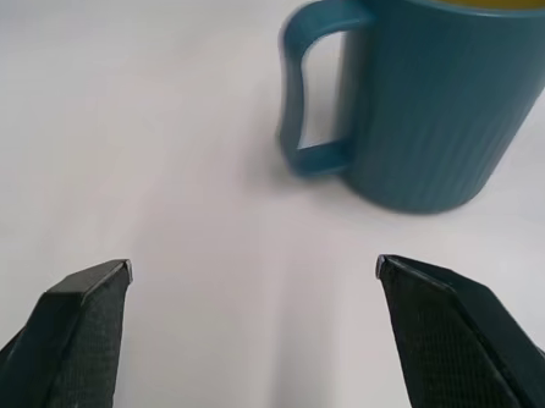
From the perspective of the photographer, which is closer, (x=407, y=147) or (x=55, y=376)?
(x=55, y=376)

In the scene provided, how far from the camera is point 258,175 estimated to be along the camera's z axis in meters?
0.226

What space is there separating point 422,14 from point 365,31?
21 millimetres

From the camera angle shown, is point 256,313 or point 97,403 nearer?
point 97,403

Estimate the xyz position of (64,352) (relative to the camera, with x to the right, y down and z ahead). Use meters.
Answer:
(-0.028, 0.020, 0.062)

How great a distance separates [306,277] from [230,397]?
0.180 ft

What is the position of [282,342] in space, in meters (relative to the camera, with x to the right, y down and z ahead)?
(0.004, 0.051, 0.174)

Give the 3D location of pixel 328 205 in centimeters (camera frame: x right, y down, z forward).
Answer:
(2.4, 0.1, 21.4)

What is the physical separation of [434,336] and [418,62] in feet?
0.350

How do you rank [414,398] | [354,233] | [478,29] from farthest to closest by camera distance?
[354,233]
[478,29]
[414,398]

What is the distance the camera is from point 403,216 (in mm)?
209

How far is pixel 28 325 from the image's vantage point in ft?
0.218

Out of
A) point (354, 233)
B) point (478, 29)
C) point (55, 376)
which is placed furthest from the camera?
point (354, 233)

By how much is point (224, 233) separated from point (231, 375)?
6.2cm

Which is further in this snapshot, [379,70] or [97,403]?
[379,70]

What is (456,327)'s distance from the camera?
0.238ft

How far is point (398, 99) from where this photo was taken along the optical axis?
17.2 centimetres

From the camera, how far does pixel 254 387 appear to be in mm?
164

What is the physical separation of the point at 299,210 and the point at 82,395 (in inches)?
6.06

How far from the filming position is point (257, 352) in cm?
17.2

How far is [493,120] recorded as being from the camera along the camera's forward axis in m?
0.174

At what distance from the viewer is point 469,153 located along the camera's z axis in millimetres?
185

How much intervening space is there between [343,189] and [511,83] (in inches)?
3.11
